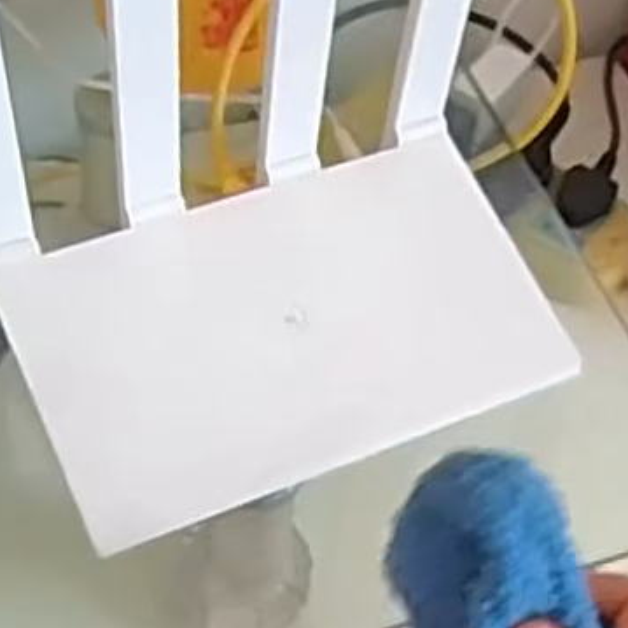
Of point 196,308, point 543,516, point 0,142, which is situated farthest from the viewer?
point 196,308

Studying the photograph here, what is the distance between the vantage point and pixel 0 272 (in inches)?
20.12

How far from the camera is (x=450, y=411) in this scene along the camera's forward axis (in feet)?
1.739

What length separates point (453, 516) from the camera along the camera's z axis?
0.353m

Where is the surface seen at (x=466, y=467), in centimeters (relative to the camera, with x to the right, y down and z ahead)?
(4.4, 4.5, 35.8)

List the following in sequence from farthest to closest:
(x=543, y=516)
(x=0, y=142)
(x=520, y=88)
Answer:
(x=520, y=88) → (x=0, y=142) → (x=543, y=516)

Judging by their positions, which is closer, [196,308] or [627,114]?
[196,308]

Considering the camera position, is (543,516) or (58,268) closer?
(543,516)

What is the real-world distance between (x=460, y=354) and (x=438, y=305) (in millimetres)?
25

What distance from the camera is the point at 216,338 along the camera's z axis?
0.528m

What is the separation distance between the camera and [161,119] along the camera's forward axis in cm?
50.5

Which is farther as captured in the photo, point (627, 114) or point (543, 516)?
point (627, 114)

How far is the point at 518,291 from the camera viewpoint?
55.1 cm

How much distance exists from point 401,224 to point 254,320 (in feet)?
0.268

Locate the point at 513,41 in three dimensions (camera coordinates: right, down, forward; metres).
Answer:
(0.125, -0.170, 0.794)

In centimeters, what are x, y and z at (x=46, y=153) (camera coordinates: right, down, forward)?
(-16.9, -10.1, 79.1)

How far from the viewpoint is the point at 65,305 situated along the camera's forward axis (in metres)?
0.513

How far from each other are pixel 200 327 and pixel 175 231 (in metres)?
0.045

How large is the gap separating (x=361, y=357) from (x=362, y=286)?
3.3 centimetres

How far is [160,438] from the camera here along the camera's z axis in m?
0.498

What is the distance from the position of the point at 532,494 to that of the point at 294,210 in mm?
239

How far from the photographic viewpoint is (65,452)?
48.4 cm
